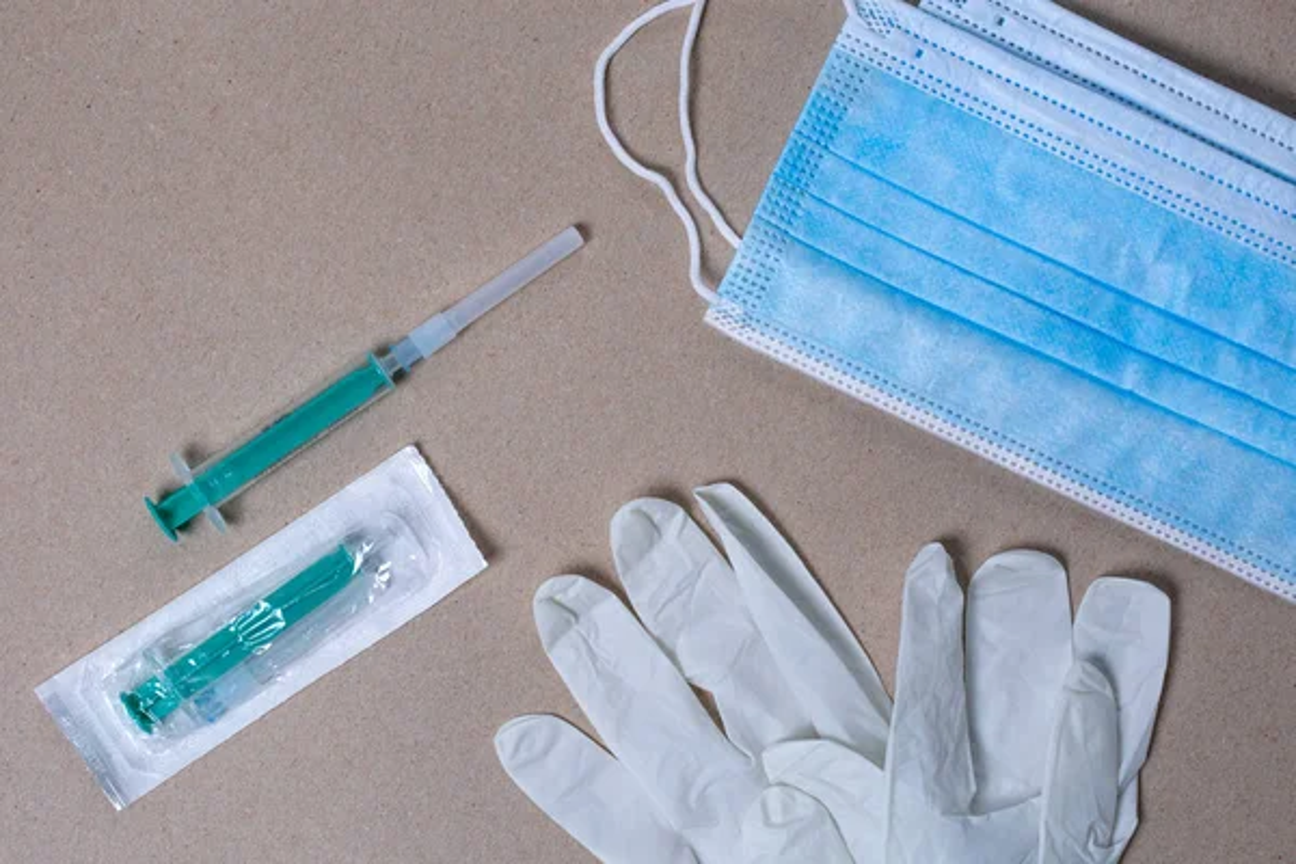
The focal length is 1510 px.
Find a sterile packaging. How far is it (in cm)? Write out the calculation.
Location: (262, 629)
Opposite edges: (76, 746), (448, 504)
Size in the image = sqrt((448 - 76)**2 + (746 - 504)**2) = 444 px
True size ~ 12.0 cm
Depth = focal length * true size / size in the image = 1510 * 12.0 / 444 = 40.8 cm
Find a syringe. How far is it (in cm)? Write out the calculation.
Location: (335, 400)
Opposite edges: (158, 521), (577, 236)
Size in the image = sqrt((577 - 158)**2 + (521 - 236)**2) = 507 px
True size ~ 13.5 cm
Depth = focal length * true size / size in the image = 1510 * 13.5 / 507 = 40.2 cm
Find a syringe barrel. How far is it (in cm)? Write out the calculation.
Location: (273, 446)
Opposite edges: (158, 521), (387, 370)
Size in the image = sqrt((387 - 158)**2 + (521 - 370)**2) = 274 px
True size ~ 7.3 cm
Depth = focal length * true size / size in the image = 1510 * 7.3 / 274 = 40.2 cm
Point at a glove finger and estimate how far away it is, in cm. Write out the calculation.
Location: (800, 627)
Opposite edges: (713, 487), (882, 759)
Size in the image = sqrt((882 - 713)**2 + (759 - 487)**2) = 320 px
True size ~ 8.6 cm
Depth = focal length * true size / size in the image = 1510 * 8.6 / 320 = 40.6 cm
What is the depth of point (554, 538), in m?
0.414
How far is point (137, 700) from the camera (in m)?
0.398
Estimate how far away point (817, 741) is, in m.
0.399
